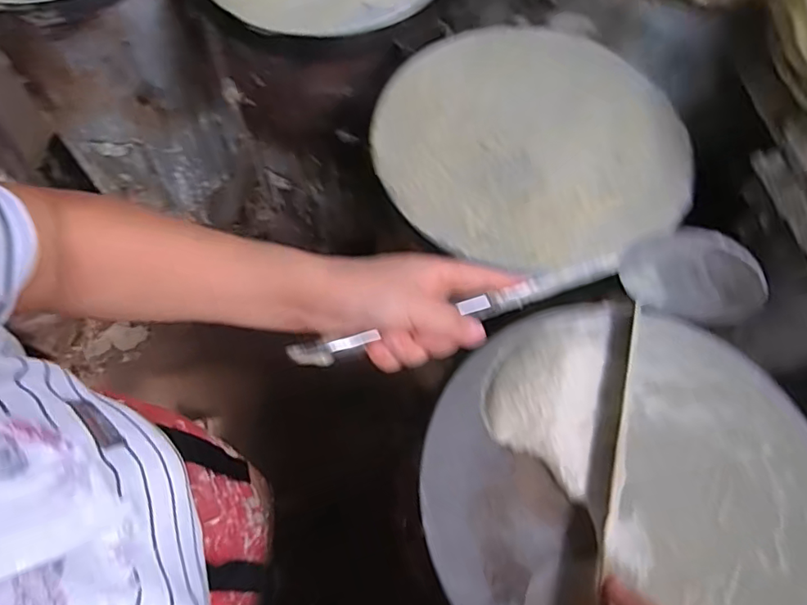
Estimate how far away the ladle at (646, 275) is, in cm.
38.3
